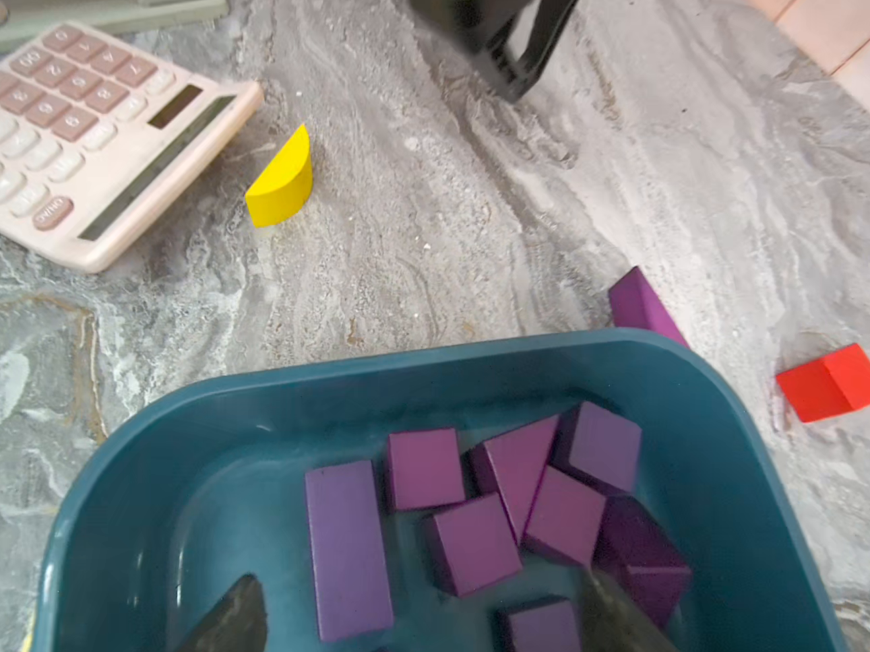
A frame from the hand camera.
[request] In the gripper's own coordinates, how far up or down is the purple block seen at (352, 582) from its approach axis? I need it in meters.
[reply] down 0.072 meters
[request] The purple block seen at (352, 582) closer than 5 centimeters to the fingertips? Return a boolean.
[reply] false
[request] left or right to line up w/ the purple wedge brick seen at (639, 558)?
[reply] right
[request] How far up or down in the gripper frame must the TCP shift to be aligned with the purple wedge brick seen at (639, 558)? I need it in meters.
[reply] down 0.073 meters
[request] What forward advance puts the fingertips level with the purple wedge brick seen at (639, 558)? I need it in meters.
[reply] roughly 0.071 meters
